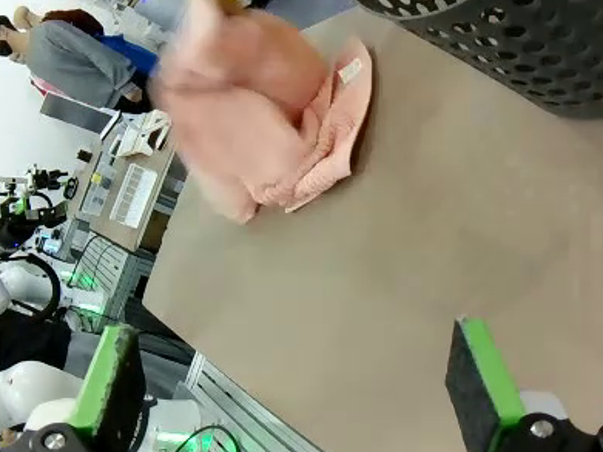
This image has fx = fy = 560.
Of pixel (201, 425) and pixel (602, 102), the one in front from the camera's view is pixel (602, 102).
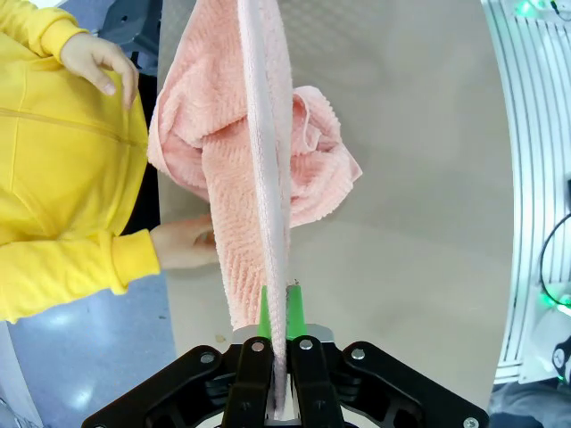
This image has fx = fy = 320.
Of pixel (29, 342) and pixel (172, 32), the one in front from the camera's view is pixel (172, 32).
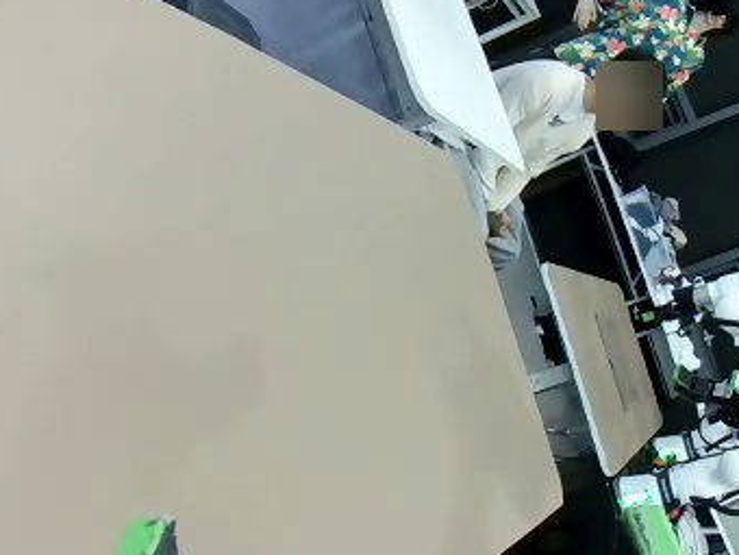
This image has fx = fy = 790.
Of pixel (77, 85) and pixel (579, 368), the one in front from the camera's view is pixel (77, 85).
